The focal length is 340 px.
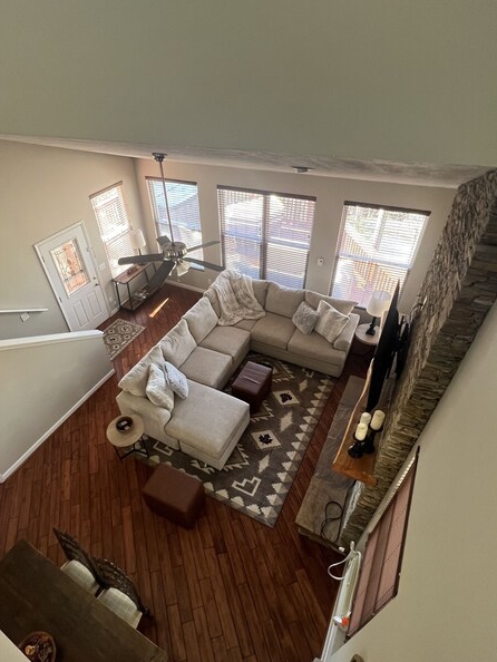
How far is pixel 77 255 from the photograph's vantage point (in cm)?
522

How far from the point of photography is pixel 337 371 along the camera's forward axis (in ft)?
16.4

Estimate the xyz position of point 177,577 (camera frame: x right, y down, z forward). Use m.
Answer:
(-0.67, 2.30, 3.04)

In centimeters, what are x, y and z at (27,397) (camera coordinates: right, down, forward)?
(-265, 80, 379)

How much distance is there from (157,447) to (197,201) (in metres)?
4.01

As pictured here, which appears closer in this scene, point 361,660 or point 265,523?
point 361,660

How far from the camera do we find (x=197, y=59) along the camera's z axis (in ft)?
2.67

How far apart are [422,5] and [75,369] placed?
4.70 meters

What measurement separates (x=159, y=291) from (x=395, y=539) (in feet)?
19.0

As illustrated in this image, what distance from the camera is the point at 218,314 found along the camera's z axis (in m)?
5.45

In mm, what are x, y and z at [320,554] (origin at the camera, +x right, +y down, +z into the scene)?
(659, 2132, 3255)

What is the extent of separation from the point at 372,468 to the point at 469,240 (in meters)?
1.67

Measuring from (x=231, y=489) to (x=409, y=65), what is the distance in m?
3.81

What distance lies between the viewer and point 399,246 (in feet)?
16.4

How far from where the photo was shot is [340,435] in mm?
4271

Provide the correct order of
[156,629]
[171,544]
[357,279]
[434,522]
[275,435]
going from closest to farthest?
1. [434,522]
2. [156,629]
3. [171,544]
4. [275,435]
5. [357,279]

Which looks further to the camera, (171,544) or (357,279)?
(357,279)

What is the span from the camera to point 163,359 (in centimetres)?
429

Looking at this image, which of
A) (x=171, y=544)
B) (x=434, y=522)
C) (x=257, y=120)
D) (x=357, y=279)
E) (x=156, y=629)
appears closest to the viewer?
(x=257, y=120)

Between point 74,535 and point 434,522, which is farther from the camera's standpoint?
point 74,535

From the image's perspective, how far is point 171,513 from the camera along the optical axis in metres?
3.27

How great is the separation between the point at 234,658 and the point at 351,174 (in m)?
3.81

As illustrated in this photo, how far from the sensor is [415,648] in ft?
3.53
